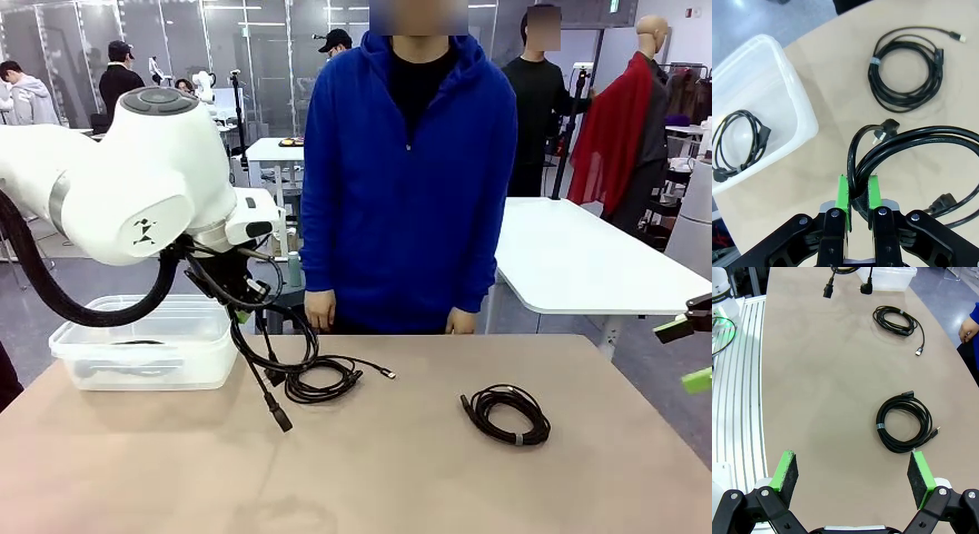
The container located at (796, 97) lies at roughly 28.5 centimetres from the camera.
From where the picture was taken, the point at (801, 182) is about 40.1 centimetres away.
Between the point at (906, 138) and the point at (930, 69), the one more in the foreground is the point at (906, 138).
